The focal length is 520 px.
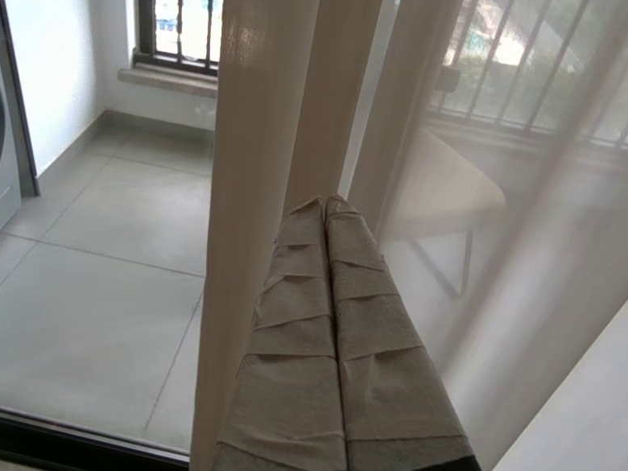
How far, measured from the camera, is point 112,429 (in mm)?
1271

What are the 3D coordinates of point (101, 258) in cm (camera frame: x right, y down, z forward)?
(-71.2, 7.8, 170.8)

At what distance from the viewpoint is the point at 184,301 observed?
1.630 m

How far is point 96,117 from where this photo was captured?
2242 mm

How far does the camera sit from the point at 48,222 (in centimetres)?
179.1

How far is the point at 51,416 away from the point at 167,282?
1.783 feet

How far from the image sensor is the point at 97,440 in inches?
43.93

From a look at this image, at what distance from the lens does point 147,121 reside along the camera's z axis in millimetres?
2339

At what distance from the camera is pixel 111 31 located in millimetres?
2122

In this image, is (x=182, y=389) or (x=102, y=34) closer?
(x=182, y=389)

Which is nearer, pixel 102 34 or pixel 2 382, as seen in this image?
pixel 2 382

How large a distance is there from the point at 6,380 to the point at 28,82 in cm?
97.8

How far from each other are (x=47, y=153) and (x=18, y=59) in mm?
379

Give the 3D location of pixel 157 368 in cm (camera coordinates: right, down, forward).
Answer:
(-43.8, 37.4, 142.9)

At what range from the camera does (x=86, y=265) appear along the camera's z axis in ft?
5.487

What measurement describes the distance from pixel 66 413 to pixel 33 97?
108.6cm

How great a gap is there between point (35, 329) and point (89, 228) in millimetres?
459

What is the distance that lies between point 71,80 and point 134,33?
14.79 inches

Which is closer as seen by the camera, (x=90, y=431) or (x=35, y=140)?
(x=90, y=431)

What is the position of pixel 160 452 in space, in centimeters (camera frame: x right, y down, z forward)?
(-33.9, 48.2, 112.7)

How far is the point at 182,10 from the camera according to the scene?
85.63 inches
